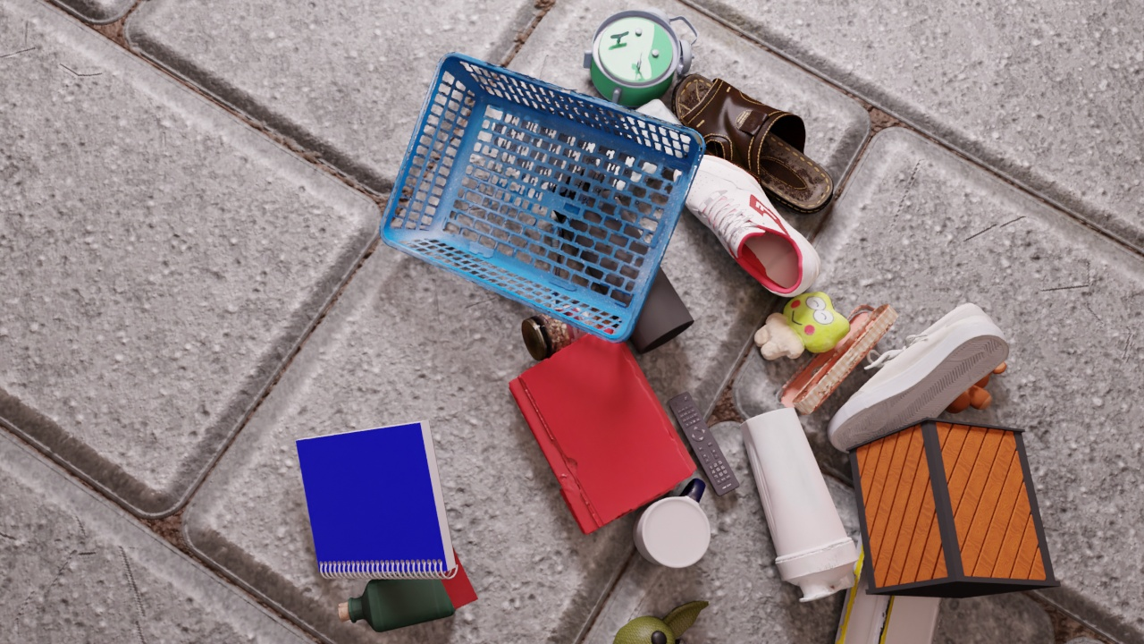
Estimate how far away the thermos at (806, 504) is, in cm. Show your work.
Edges: (761, 414), (829, 595)
Actual size parallel to the image plane ≈ 23.5 cm
Size in the image = √((829 − 761)² + (595 − 414)²) = 193 px
Focal length ≈ 820 px
Depth = focal length × actual size ÷ size in the image = 820 × 23.5 ÷ 193 = 99.8 cm
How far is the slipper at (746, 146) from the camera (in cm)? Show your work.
Edges: (679, 82), (833, 190)
Actual size parallel to the image plane ≈ 25.8 cm
Size in the image = √((833 − 679)² + (190 − 82)²) = 188 px
Depth = focal length × actual size ÷ size in the image = 820 × 25.8 ÷ 188 = 112.5 cm
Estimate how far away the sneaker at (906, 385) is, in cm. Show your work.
Edges: (830, 442), (1000, 329)
Actual size parallel to the image plane ≈ 25.1 cm
Size in the image = √((1000 − 830)² + (442 − 329)²) = 204 px
Depth = focal length × actual size ÷ size in the image = 820 × 25.1 ÷ 204 = 100.9 cm
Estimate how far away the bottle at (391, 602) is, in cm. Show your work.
Edges: (340, 609), (455, 607)
Actual size parallel to the image plane ≈ 13.5 cm
Size in the image = √((455 − 340)² + (609 − 607)²) = 115 px
Depth = focal length × actual size ÷ size in the image = 820 × 13.5 ÷ 115 = 96.3 cm
